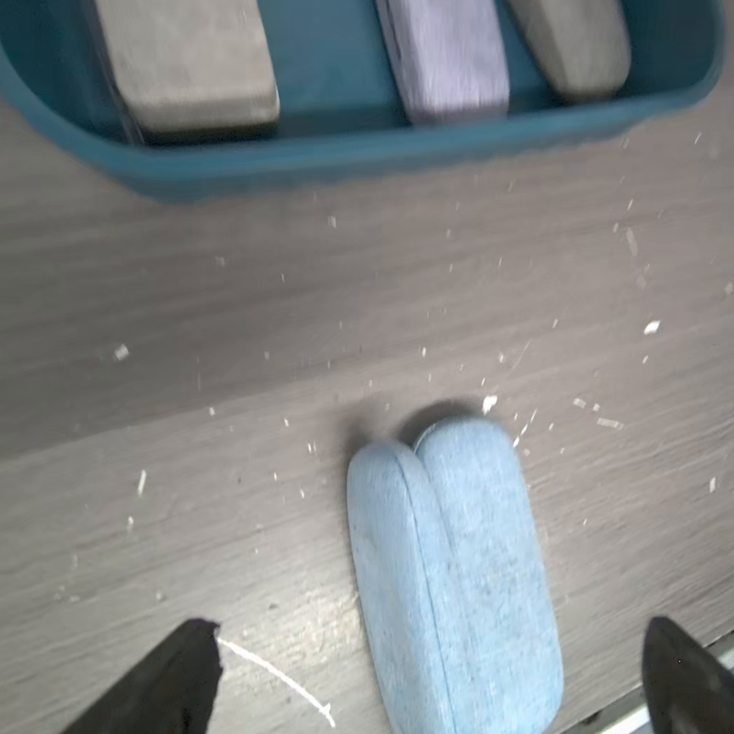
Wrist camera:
The narrower light blue case seen at x=405, y=633 lies ahead of the gripper tips, along the gripper axis, by 7.7 cm.
To be in line with the narrower light blue case seen at x=405, y=633, the fingertips should slide 0.3 cm left.
The gap between the jaw tips and the flatter light blue case seen at x=492, y=583 is about 15.7 cm.
